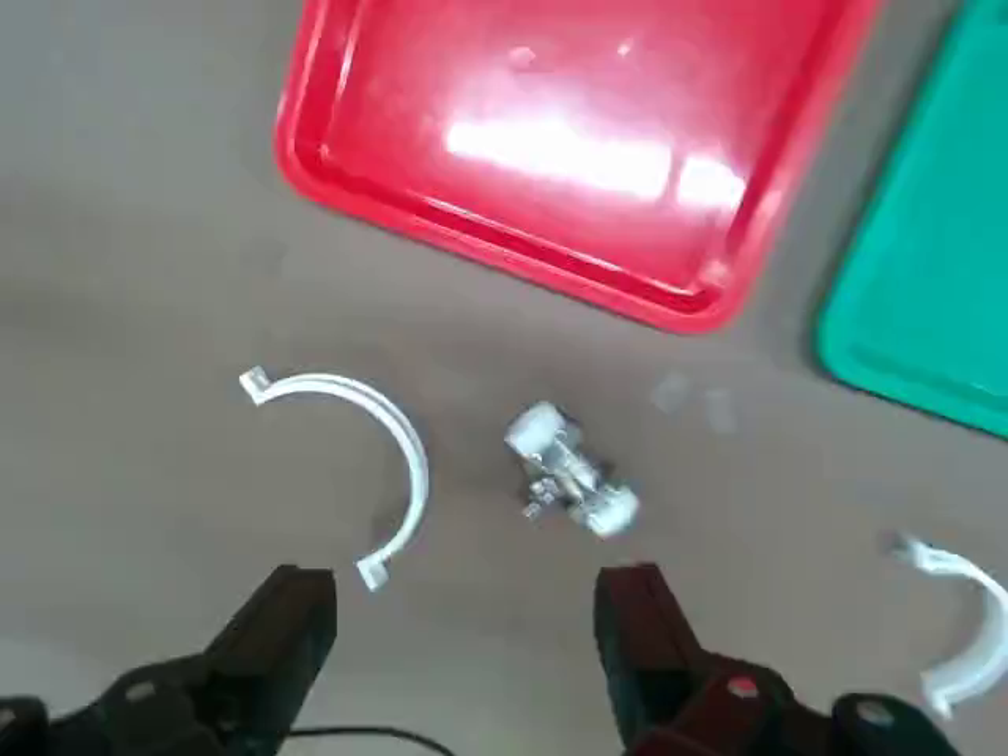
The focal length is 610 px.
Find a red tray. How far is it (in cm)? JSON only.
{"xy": [607, 150], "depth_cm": 41.4}
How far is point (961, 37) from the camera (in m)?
0.37
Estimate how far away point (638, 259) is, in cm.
43.0
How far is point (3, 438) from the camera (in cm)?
50.0
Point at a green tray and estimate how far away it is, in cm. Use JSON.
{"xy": [915, 315], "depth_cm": 42.5}
